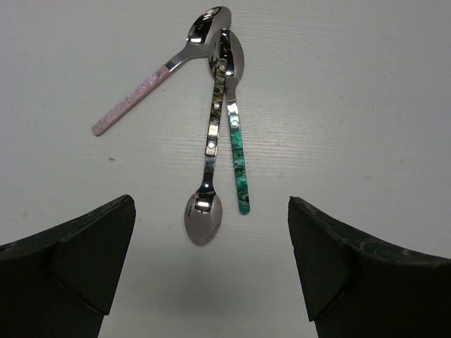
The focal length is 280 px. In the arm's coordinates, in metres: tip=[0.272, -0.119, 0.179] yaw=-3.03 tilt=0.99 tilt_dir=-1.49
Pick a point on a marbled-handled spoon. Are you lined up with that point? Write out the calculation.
Marbled-handled spoon: at (216, 17)
Spot straight below the gripper: (210, 201)
Error right in the picture ≈ 0.005 m
Error up in the picture ≈ 0.205 m
Picture right, in the arm's axes = (cos(yaw), sin(yaw)) = (cos(-3.03), sin(-3.03)) = (-0.994, -0.111)
Picture up, in the arm's axes = (-sin(yaw), cos(yaw)) = (0.111, -0.994)
Move = error right · picture right + error up · picture up = 0.005 · (-0.994, -0.111) + 0.205 · (0.111, -0.994) = (0.018, -0.204) m
Target = tip + move = (0.272, -0.119) + (0.018, -0.204) = (0.290, -0.323) m
Distance to move = √(0.018² + (-0.204)²) = 0.205 m
Lined up (within 0.02 m)? 0.205 ≥ 0.02, so no
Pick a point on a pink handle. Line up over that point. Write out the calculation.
Pink handle: at (162, 74)
Spot straight below the gripper: (210, 201)
Error right in the picture ≈ -0.057 m
Error up in the picture ≈ 0.147 m
Picture right, in the arm's axes = (cos(yaw), sin(yaw)) = (cos(-3.03), sin(-3.03)) = (-0.994, -0.111)
Picture up, in the arm's axes = (-sin(yaw), cos(yaw)) = (0.111, -0.994)
Move = error right · picture right + error up · picture up = -0.057 · (-0.994, -0.111) + 0.147 · (0.111, -0.994) = (0.073, -0.140) m
Target = tip + move = (0.272, -0.119) + (0.073, -0.140) = (0.345, -0.259) m
Distance to move = √(0.073² + (-0.140)²) = 0.158 m
Lined up before the move (within 0.02 m)? 0.158 ≥ 0.02, so no
